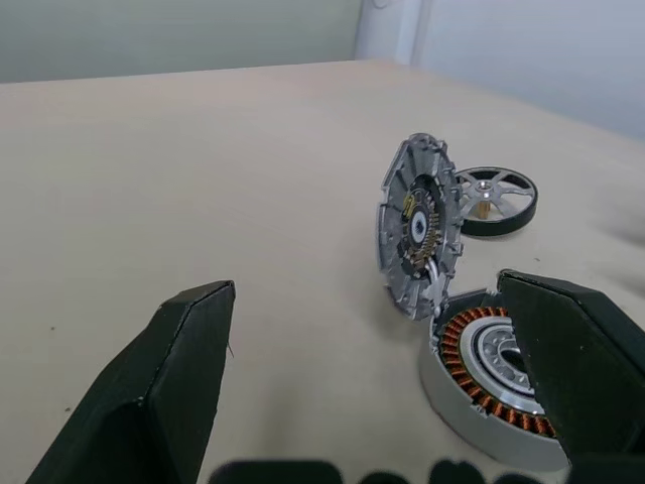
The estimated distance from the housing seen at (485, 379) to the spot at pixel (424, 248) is 6.1 cm.
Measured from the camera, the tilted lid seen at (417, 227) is 18.1 cm away.
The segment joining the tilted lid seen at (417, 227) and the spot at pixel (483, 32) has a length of 82.4 cm.
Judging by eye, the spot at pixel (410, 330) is 21.9 cm from the camera.
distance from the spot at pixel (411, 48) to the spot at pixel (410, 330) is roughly 88.4 cm
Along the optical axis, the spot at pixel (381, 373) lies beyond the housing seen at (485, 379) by 3.1 cm.
